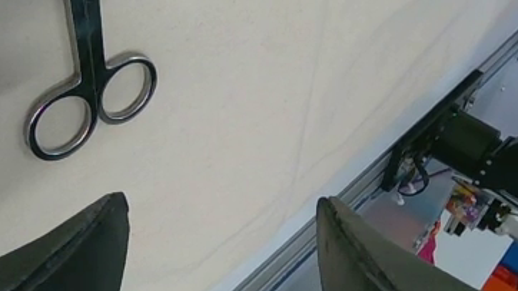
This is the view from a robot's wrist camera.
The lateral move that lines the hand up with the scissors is 44 mm left.
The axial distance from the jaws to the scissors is 51 mm.
